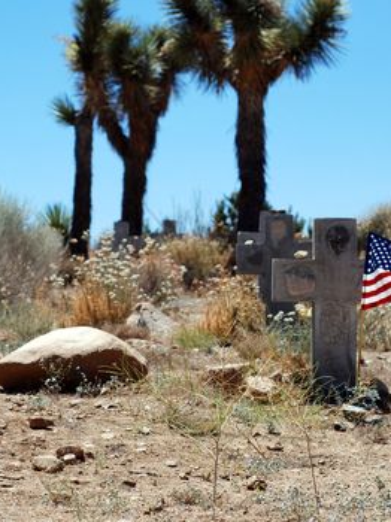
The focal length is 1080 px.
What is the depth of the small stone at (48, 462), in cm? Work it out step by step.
Endpoints: (31, 464), (64, 464)
Actual size: about 19.7 cm
Size in pixels = 64 - 31 = 33 px
Depth = focal length * actual size / size in pixels = 1080 * 19.7 / 33 = 644.7 cm
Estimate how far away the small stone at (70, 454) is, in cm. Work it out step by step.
Endpoints: (55, 455), (85, 452)
Actual size: about 18.8 cm
Size in pixels = sqrt((85 - 55)^2 + (455 - 452)^2) = 30 px
Depth = focal length * actual size / size in pixels = 1080 * 18.8 / 30 = 676.8 cm
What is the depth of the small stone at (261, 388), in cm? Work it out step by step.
Endpoints: (244, 388), (278, 388)
Actual size: about 26.4 cm
Size in pixels = 278 - 244 = 34 px
Depth = focal length * actual size / size in pixels = 1080 * 26.4 / 34 = 838.6 cm
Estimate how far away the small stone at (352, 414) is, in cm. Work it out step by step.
Endpoints: (341, 410), (367, 416)
Actual size: about 21.1 cm
Size in pixels = sqrt((367 - 341)^2 + (416 - 410)^2) = 27 px
Depth = focal length * actual size / size in pixels = 1080 * 21.1 / 27 = 844.0 cm
